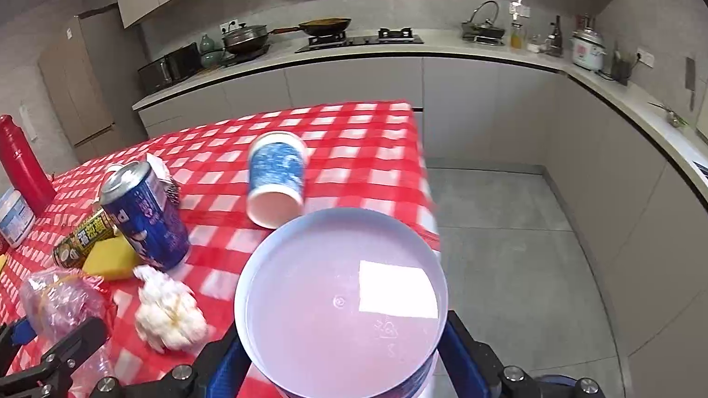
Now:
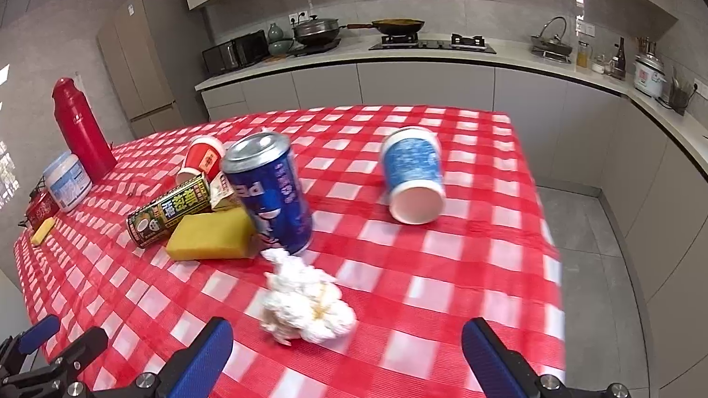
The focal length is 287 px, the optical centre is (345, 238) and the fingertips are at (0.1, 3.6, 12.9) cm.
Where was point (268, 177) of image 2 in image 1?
[131, 204]
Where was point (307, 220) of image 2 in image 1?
[178, 236]
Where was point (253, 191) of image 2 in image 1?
[121, 218]
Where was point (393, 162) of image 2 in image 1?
[252, 169]
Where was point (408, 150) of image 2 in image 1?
[264, 156]
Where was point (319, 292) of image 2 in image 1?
[174, 302]
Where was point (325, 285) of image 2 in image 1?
[179, 296]
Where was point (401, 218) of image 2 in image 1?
[262, 223]
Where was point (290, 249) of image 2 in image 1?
[165, 265]
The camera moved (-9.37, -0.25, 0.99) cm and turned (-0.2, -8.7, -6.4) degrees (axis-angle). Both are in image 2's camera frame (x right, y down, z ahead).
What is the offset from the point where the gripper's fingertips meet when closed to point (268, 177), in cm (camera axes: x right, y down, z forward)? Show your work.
Same point in image 1: (131, 204)
Lens distortion: too large to triangulate
Estimated depth ≈ 21.6 cm
Right of the camera ≈ -6.1 cm
Down from the camera ≈ -4.8 cm
From the fingertips = (right, down, depth) - fingertips = (-6.1, -4.8, 21.6) - (0.1, 3.6, 12.9) = (-6.2, -8.4, 8.7) cm
If I closed now, would that point be between the fingertips? no
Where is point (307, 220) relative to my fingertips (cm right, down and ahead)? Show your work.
Same point in image 1: (178, 236)
Lens distortion: too large to triangulate
Estimated depth ≈ 27.5 cm
Right of the camera = (x - centre x) × depth / focal length = (307 - 345) × 27.5 / 287 = -3.6 cm
Down from the camera = (y - centre y) × depth / focal length = (220 - 238) × 27.5 / 287 = -1.7 cm
From the fingertips = (right, down, depth) - fingertips = (-3.6, -1.7, 27.5) - (0.1, 3.6, 12.9) = (-3.7, -5.3, 14.6) cm
If I closed now, would that point be between the fingertips? no
